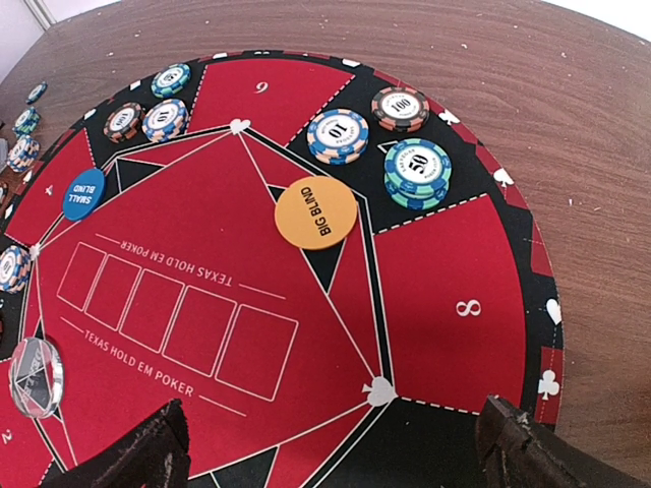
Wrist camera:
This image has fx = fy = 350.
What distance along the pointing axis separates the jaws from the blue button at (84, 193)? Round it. 16 cm
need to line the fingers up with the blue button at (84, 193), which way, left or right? left
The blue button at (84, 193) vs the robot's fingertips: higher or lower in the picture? higher
